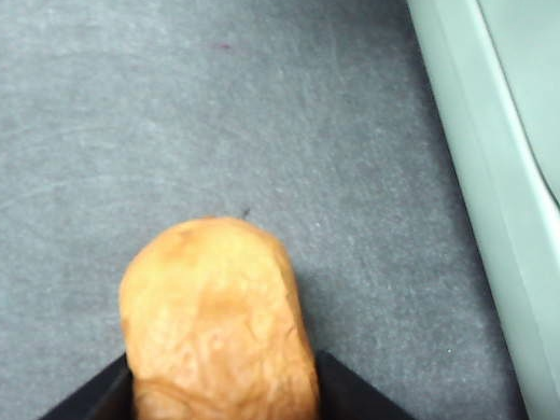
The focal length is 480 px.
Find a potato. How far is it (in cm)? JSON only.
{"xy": [223, 368], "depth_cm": 9.8}
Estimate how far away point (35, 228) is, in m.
0.16
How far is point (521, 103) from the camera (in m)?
0.13
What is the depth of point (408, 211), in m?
0.18
